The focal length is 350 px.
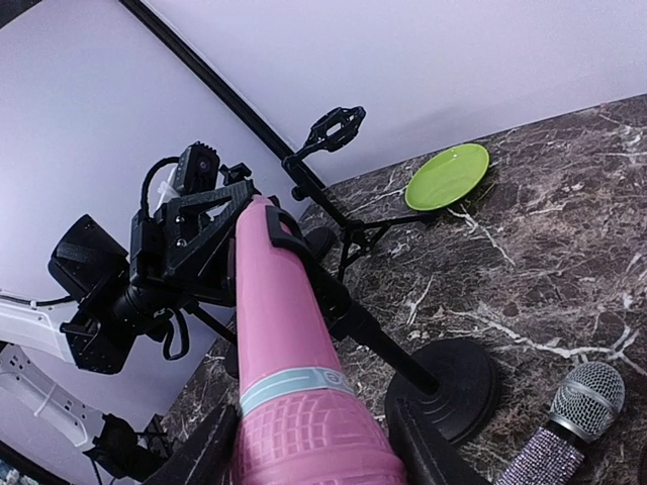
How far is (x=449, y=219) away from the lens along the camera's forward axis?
0.452m

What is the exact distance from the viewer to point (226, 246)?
0.236 meters

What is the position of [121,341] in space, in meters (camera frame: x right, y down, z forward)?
(-0.191, 0.097, 0.298)

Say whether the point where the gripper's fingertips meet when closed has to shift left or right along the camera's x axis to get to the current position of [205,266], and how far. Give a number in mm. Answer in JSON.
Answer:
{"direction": "left", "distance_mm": 76}

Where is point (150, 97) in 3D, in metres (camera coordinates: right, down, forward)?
(-0.397, -0.353, 0.724)

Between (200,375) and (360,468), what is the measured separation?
68.0cm

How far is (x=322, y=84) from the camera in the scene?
66.9 centimetres

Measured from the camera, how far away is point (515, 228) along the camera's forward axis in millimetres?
353

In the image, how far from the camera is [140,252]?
23.3 cm

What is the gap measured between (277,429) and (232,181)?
54.3 cm

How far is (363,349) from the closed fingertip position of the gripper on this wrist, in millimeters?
323

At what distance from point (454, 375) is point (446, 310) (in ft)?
0.302

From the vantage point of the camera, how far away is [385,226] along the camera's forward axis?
1.629 feet

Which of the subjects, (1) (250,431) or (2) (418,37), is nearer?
(1) (250,431)

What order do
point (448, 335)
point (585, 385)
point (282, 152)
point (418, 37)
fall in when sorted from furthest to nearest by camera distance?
point (282, 152) → point (418, 37) → point (448, 335) → point (585, 385)

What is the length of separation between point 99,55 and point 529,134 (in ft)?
3.028

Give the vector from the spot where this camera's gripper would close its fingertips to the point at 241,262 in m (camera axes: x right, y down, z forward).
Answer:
(-0.036, -0.043, 0.071)

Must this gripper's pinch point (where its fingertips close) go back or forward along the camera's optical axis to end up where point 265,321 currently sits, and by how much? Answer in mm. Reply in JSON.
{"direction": "forward", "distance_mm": 21}

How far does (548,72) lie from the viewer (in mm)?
395

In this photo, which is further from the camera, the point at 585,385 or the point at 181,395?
the point at 181,395

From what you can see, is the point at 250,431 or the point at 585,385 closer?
the point at 250,431

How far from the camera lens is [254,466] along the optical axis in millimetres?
68

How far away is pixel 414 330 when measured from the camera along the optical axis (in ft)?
1.197

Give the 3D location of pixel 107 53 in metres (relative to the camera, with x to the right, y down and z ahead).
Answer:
(-0.508, -0.468, 0.658)

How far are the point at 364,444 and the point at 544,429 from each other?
182 millimetres

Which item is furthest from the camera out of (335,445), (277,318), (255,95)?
(255,95)

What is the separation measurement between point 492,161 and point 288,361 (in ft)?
1.599
